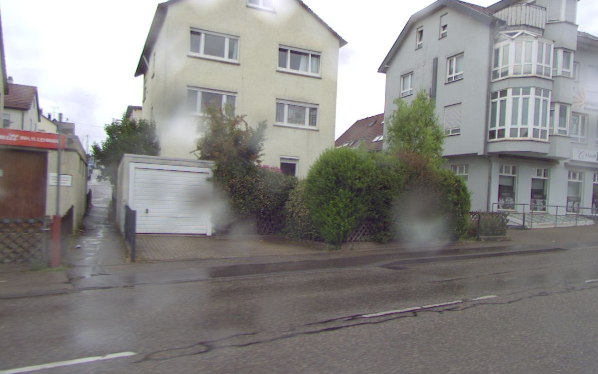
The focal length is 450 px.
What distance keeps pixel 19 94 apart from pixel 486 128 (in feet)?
152

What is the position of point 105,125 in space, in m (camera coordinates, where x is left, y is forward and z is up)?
(8.90, 20.48, 2.69)

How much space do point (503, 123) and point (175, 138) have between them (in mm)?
16191

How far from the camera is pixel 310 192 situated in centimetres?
1361

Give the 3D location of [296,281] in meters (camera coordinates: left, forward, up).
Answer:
(0.11, 14.25, -2.89)

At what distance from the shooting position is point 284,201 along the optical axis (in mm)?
15700

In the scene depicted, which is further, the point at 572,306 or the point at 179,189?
the point at 179,189

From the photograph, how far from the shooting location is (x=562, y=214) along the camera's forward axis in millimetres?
25225

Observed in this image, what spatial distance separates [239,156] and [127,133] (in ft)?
25.3

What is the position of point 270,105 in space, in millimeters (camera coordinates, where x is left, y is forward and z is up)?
(1464, 22982, 3953)

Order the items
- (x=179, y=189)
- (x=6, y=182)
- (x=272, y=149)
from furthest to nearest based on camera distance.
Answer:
1. (x=272, y=149)
2. (x=179, y=189)
3. (x=6, y=182)

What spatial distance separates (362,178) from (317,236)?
7.98 ft

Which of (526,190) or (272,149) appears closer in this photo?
(272,149)

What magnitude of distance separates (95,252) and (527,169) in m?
23.3

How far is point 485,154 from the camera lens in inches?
954

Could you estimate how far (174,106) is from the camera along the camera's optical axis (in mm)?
20976

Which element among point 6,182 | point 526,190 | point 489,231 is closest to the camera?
point 6,182

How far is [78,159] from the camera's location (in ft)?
54.3

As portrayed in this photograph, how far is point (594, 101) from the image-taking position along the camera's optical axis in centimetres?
2760

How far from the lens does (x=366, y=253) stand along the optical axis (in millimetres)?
13103

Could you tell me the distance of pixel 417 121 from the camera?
20056mm

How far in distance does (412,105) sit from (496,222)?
5.94 metres

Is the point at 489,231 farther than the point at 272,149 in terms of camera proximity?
No
